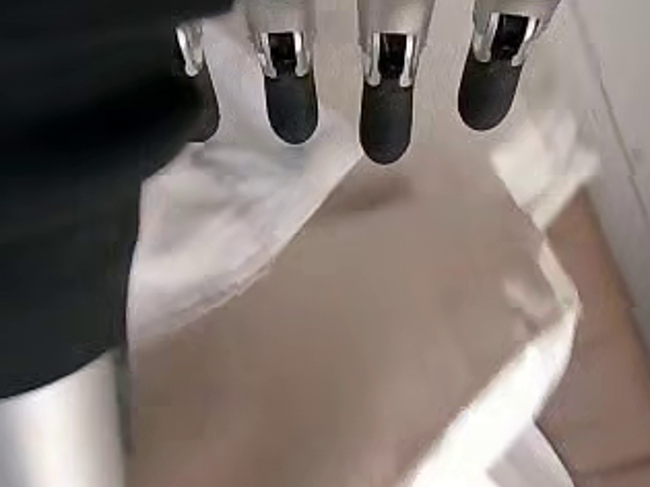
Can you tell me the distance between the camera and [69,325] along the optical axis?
0.204ft

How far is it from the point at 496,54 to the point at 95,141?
0.388ft

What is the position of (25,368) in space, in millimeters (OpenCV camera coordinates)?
(-29, 12, 61)

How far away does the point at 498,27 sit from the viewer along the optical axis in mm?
144

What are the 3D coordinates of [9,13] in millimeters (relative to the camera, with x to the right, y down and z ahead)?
(-22, -16, 48)

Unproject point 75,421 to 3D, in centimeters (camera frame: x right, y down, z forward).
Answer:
(-2.6, 1.9, 6.6)

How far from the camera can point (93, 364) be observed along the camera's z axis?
0.066 meters

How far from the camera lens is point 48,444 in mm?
65

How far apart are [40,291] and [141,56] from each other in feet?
0.075

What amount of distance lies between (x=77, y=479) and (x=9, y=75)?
1.70 inches

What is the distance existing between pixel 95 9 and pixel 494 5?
103 millimetres

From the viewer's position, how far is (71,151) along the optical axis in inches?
2.18

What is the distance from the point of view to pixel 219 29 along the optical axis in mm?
198

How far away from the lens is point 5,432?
2.45 inches

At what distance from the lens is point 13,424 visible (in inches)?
2.46

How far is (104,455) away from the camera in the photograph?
71mm
